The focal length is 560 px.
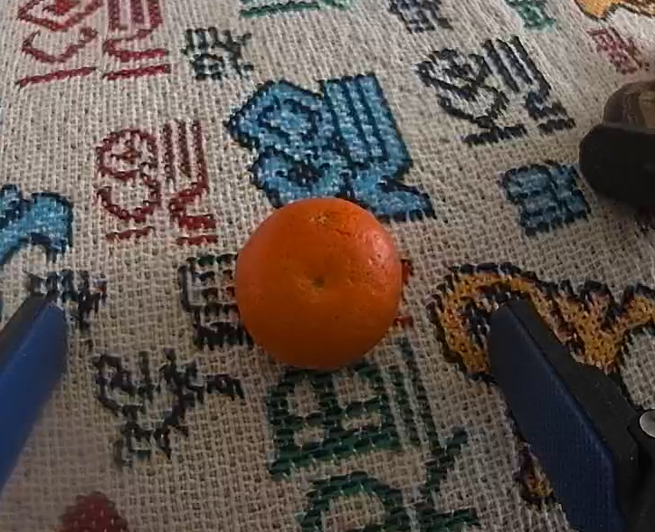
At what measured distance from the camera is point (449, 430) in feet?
0.37

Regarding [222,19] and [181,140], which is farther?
[222,19]

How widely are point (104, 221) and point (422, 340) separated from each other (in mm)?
79

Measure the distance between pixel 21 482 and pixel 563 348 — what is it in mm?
108

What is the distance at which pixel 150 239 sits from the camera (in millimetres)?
126

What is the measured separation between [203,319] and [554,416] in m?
0.07

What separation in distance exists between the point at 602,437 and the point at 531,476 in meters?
0.04

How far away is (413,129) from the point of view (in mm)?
146

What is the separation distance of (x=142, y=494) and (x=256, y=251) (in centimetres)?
5.5

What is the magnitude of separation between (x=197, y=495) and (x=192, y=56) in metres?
0.12

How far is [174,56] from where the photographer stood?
152 millimetres

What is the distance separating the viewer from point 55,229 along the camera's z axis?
12.5cm

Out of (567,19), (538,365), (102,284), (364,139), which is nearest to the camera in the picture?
(538,365)

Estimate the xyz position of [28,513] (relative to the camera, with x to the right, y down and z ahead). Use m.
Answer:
(-0.059, 0.055, 0.096)

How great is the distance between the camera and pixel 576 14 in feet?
0.58

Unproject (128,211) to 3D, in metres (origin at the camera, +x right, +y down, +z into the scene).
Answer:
(-0.048, -0.012, 0.129)

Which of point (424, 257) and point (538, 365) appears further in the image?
point (424, 257)

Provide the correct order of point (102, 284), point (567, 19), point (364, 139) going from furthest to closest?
point (567, 19), point (364, 139), point (102, 284)

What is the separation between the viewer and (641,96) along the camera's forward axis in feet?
0.43

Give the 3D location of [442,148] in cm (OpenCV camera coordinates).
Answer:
(3.1, -3.0, 14.4)

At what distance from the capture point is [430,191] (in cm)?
13.8

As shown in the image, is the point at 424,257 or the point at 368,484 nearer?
the point at 368,484

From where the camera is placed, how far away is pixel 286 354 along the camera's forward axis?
0.342 feet
